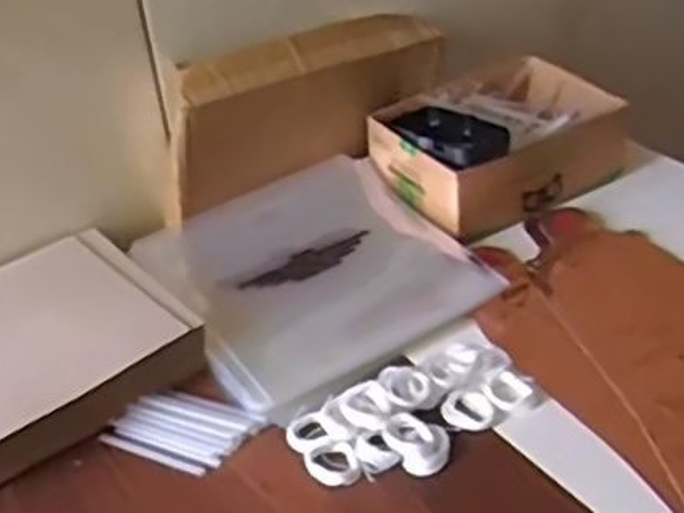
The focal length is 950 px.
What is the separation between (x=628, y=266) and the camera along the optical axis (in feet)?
2.38

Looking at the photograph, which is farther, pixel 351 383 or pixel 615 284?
pixel 615 284

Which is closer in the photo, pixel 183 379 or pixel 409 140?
pixel 183 379

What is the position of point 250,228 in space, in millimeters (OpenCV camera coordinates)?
(-72, -22, 742)

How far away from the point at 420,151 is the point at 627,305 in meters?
0.20

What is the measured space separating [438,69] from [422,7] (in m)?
0.31

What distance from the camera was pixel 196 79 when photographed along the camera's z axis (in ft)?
2.32

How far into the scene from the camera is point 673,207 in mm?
777

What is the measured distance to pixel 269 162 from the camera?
81.4cm

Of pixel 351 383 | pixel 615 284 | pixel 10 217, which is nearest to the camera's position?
pixel 351 383

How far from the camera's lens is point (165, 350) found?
2.140ft

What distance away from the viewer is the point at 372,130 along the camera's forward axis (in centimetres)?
80.4

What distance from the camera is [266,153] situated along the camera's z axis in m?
0.81

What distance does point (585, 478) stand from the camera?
0.58 meters

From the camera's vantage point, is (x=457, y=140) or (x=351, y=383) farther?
(x=457, y=140)

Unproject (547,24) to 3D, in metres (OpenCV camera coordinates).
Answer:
(0.226, -0.256, 1.058)

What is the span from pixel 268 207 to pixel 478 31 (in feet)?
1.53

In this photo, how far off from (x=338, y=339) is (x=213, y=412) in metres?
0.12

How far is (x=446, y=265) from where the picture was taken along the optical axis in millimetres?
724

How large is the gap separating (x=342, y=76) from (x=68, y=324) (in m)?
0.29

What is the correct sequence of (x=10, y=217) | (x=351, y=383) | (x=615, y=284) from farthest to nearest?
(x=10, y=217), (x=615, y=284), (x=351, y=383)

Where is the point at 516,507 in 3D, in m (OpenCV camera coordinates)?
(0.103, 0.148, 0.564)
